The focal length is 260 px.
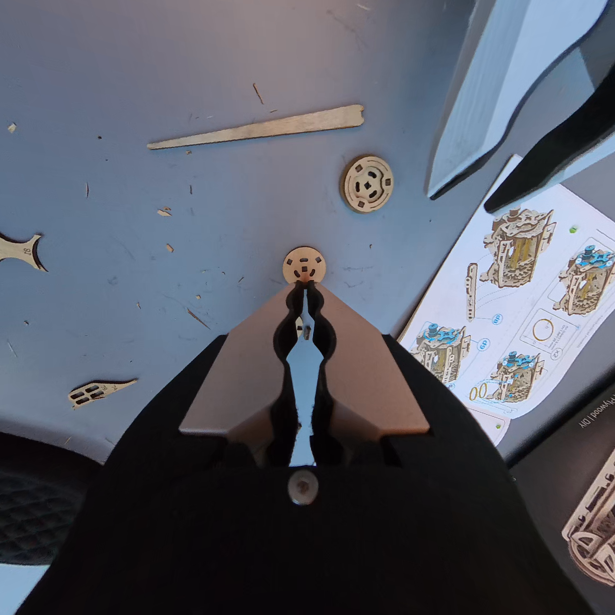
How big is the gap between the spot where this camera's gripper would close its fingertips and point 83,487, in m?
0.220

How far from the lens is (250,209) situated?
0.140 metres

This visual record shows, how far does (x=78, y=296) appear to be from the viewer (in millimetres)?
150

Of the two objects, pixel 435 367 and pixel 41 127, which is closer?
pixel 41 127

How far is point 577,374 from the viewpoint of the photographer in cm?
20.9

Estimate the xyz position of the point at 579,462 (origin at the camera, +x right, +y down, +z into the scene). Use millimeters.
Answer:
(215, 123, 204)

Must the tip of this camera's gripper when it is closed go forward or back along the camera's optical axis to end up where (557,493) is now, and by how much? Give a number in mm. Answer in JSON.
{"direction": "forward", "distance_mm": 55}

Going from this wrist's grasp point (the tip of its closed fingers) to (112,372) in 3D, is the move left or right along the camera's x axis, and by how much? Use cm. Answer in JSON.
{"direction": "left", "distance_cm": 12.8}

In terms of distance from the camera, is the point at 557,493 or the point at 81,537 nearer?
the point at 81,537

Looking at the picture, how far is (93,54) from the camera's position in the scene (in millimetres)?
110

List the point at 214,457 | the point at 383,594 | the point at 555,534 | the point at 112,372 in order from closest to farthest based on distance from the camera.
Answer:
the point at 383,594
the point at 214,457
the point at 112,372
the point at 555,534

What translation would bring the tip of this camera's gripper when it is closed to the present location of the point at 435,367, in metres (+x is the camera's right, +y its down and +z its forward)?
(0.096, 0.057, 0.036)

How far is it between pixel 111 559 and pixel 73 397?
0.597 feet

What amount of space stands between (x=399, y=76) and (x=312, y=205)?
7.1cm

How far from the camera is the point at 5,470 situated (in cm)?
17.1

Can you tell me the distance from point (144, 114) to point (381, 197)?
0.120 meters

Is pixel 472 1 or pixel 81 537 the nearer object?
pixel 81 537

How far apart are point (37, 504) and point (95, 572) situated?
23.9 centimetres

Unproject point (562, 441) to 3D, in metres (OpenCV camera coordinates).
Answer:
(0.213, 0.112, 0.215)

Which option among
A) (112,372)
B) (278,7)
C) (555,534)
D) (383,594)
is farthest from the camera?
(555,534)

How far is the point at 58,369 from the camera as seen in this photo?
166mm

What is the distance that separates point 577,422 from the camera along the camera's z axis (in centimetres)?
21.3

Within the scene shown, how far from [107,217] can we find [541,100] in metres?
0.232

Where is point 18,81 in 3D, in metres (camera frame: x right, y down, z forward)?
(-0.124, -0.097, 0.111)

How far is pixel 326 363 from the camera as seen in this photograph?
83mm

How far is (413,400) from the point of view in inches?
2.80

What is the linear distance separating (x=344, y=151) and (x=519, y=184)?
7.9 cm
